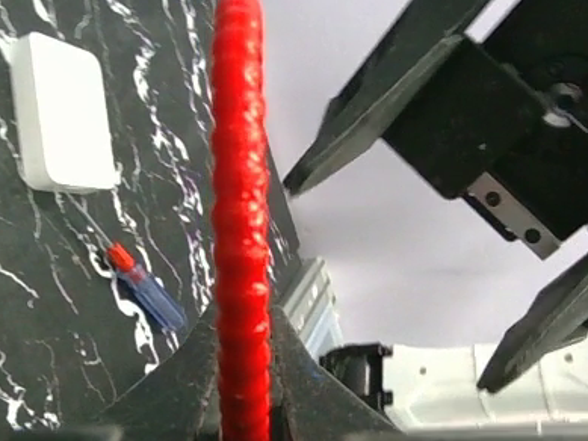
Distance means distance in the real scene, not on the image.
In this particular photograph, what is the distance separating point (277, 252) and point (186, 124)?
0.23 meters

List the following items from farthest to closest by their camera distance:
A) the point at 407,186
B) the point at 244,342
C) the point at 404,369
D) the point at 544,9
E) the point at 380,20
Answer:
the point at 407,186, the point at 380,20, the point at 404,369, the point at 544,9, the point at 244,342

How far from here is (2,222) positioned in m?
0.40

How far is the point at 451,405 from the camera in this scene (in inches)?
22.22

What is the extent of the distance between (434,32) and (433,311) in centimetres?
74.1

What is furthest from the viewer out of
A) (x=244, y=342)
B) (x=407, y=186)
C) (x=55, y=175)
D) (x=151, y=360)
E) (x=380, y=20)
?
(x=407, y=186)

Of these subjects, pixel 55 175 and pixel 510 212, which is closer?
pixel 510 212

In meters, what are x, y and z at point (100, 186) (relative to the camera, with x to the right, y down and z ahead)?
(-0.140, -0.024, 0.464)

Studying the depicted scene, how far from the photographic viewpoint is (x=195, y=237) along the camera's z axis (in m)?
0.62

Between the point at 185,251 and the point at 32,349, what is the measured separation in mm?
213

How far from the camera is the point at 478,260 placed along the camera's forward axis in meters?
0.86

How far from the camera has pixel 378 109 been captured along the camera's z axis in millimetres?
200

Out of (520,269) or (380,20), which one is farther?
(520,269)

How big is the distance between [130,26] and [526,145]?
0.44 metres

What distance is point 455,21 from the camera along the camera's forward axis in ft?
0.66

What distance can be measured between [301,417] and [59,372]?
38.5 centimetres

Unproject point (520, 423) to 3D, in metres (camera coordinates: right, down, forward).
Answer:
(0.192, 0.173, 0.561)

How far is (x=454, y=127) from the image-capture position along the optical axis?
24.0 cm

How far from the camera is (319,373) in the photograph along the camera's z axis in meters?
0.10

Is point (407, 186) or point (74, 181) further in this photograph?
point (407, 186)

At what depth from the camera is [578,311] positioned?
0.18 metres

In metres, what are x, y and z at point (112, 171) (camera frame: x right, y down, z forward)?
(-0.135, -0.036, 0.479)

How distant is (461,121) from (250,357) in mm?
179
